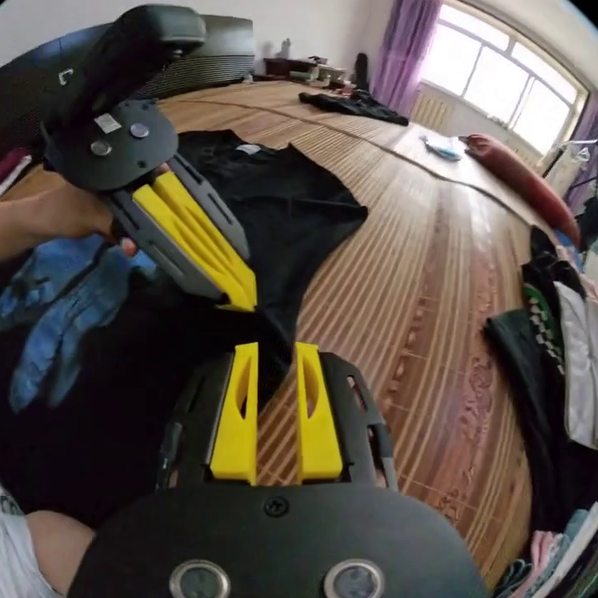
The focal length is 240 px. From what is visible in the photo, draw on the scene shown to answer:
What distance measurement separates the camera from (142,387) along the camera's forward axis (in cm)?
30.1

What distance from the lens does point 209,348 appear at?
34.6 centimetres

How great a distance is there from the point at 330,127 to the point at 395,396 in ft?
4.071

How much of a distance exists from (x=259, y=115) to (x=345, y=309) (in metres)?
1.181

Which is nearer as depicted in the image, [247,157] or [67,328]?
[67,328]

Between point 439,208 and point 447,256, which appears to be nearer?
point 447,256

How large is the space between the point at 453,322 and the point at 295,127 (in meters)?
1.054

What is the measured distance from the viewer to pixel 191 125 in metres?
0.893

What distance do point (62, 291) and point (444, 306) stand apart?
2.690 ft

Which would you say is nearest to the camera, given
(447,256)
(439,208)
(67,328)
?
(67,328)

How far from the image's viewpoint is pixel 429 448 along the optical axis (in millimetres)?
276

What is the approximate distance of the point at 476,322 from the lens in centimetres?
41.6

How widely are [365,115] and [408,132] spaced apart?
32.2cm

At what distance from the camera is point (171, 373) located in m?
0.321

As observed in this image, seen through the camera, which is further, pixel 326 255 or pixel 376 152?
pixel 376 152

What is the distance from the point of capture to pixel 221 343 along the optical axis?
35.2 cm

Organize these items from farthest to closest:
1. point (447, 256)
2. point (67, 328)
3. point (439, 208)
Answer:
point (439, 208) > point (447, 256) > point (67, 328)

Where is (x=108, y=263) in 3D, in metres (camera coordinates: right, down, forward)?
(-0.401, -0.085, 0.399)

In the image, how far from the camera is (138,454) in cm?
24.3

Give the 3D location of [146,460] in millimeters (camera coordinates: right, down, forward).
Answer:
(-212, 227, 240)

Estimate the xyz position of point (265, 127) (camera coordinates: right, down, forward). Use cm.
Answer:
(-13.3, -77.6, 91.4)

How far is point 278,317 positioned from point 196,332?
0.452 feet

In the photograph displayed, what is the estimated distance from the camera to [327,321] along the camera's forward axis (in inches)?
16.13
